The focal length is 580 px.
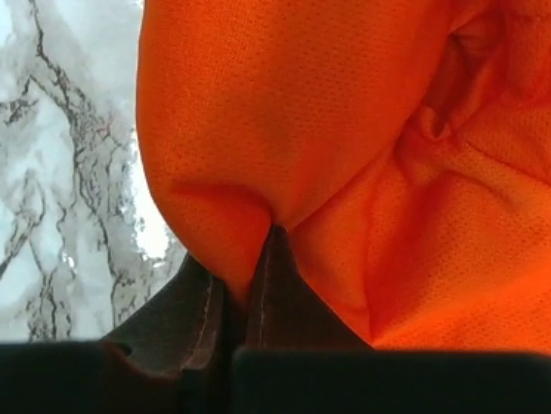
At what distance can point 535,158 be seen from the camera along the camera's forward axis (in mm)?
142

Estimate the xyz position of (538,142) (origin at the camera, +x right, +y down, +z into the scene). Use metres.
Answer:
(0.064, -0.016, 0.140)

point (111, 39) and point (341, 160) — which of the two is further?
point (111, 39)

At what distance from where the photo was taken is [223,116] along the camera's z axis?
10.8 cm

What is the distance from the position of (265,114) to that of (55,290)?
100mm

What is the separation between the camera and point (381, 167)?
0.15m

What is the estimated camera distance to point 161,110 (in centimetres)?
10.9

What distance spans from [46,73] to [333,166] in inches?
3.44

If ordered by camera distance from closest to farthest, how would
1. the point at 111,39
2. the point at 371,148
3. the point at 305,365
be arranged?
the point at 305,365, the point at 371,148, the point at 111,39

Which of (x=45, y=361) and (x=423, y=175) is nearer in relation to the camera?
(x=45, y=361)

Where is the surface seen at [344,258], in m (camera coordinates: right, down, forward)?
(0.017, 0.012, 0.146)

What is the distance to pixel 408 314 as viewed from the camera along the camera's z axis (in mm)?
147

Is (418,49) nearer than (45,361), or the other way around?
(45,361)

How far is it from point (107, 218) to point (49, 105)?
0.04m

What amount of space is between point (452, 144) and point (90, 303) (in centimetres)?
11.3

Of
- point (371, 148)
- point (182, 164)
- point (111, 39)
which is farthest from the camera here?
point (111, 39)

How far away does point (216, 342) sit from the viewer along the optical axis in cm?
8.0

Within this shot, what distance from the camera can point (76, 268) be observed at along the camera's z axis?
172 millimetres

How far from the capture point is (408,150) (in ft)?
0.48

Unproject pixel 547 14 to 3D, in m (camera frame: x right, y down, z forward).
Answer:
(0.063, -0.044, 0.130)

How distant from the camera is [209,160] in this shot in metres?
0.11

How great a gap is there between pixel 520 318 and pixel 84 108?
0.13 m
